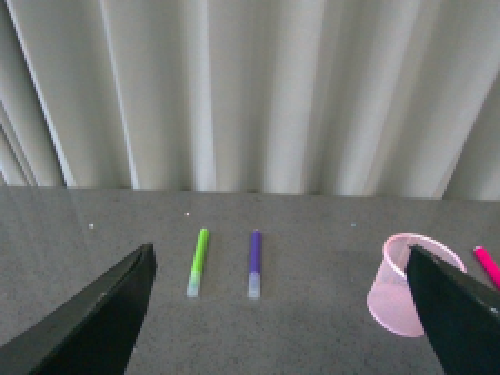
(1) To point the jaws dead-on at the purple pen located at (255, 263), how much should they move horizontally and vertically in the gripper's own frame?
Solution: Shift it 1 millimetre left and 261 millimetres down.
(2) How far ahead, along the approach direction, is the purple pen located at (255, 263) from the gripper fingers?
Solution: Approximately 277 millimetres.
